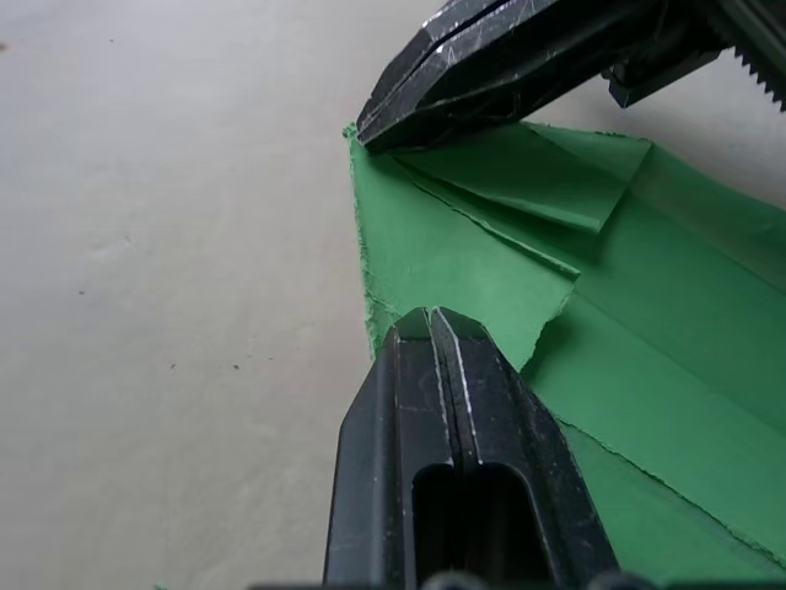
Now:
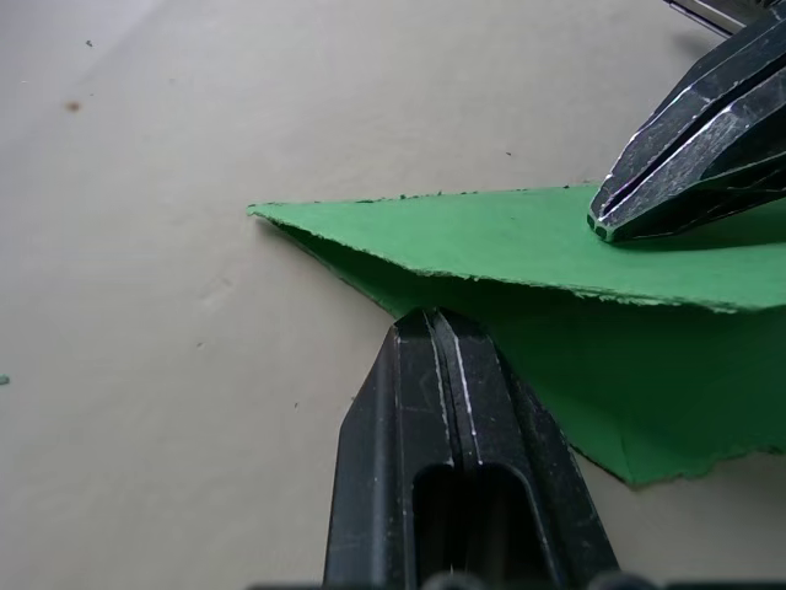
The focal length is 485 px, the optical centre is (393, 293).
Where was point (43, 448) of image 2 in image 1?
out of view
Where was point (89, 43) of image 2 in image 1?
out of view
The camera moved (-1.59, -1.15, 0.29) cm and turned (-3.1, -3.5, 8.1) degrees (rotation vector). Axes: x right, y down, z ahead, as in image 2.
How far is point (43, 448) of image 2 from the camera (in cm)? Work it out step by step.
Same point in image 1: out of view, so can't triangulate
Depth ≈ 9.1 cm
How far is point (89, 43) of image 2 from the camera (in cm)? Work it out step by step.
Same point in image 1: out of view, so can't triangulate
Depth ≈ 15.6 cm
